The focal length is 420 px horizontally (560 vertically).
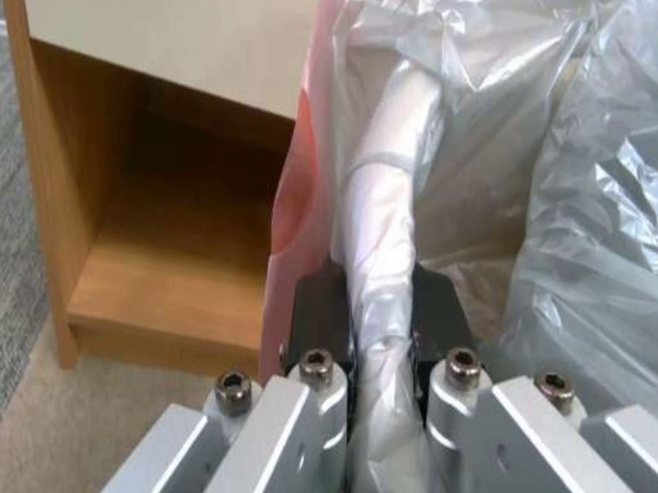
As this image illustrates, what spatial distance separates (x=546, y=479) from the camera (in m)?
0.07

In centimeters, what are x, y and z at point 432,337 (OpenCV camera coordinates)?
(2.5, 1.7, 10.0)

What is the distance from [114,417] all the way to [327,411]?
0.41m

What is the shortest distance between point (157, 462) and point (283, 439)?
0.076ft

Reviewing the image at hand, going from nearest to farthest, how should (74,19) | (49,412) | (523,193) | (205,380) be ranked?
(523,193) → (74,19) → (49,412) → (205,380)

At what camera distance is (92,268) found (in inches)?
16.83

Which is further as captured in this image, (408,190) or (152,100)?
(152,100)

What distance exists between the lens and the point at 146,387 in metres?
0.45

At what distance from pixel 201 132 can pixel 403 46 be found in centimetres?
54.2

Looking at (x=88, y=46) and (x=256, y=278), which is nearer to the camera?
(x=88, y=46)

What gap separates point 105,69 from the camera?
41.0cm

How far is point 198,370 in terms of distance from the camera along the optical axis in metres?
0.47

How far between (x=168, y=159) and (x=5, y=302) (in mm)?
222

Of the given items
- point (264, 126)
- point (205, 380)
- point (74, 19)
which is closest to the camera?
point (74, 19)

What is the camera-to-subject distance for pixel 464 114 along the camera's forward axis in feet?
0.43

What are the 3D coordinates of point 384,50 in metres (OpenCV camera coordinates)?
(0.017, -0.045, 0.127)

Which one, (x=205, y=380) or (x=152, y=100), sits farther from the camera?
(x=152, y=100)

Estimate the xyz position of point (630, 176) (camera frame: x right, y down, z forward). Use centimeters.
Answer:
(10.4, -1.8, 14.3)

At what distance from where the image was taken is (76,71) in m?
0.34

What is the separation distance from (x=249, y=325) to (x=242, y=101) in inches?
8.33

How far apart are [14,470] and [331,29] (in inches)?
16.44

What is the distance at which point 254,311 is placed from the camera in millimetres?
464

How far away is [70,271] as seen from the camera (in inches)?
15.30
